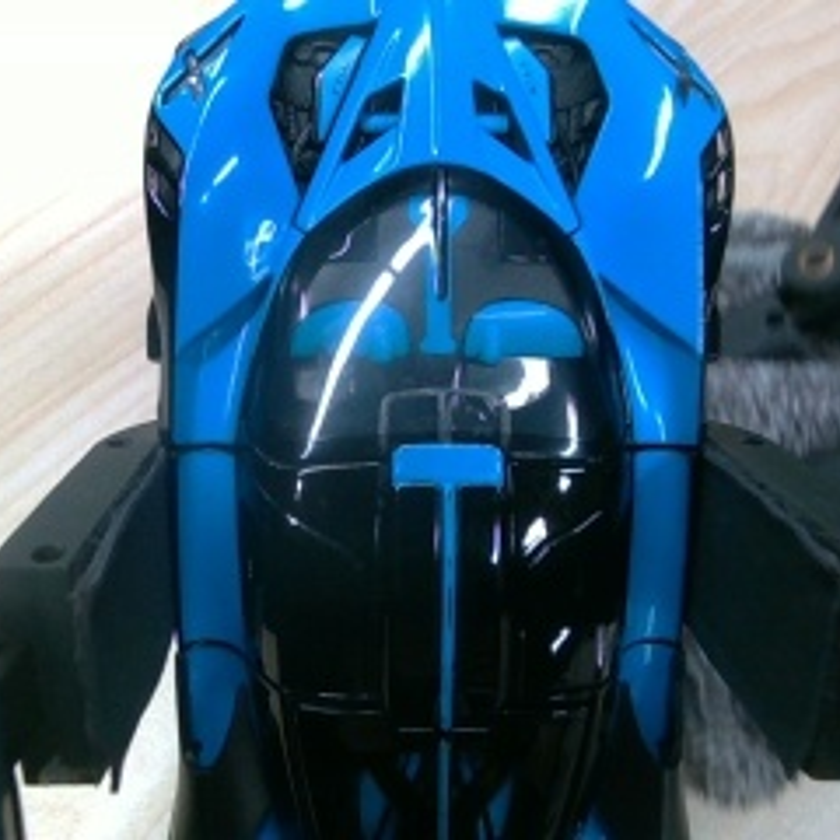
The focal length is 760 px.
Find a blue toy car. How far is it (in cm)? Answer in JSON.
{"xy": [439, 190], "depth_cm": 8.1}
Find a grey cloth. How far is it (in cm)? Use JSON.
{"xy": [803, 400], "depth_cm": 13.4}
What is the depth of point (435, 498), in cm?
7.3
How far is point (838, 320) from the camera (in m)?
0.132
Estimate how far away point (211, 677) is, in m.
0.080
